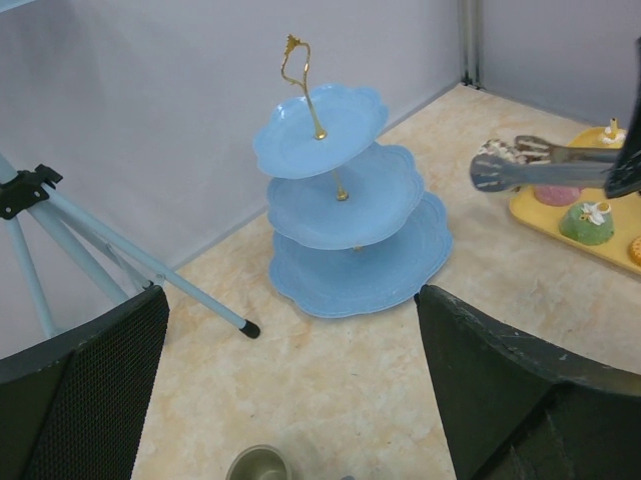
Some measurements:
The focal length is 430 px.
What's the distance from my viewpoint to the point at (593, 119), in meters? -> 0.738 m
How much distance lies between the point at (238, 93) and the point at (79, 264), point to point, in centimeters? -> 34.4 cm
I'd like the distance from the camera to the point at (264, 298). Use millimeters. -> 619 mm
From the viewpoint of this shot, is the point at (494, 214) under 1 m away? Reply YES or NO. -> YES
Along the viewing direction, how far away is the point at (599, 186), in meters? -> 0.386 m
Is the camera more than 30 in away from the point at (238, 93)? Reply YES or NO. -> NO
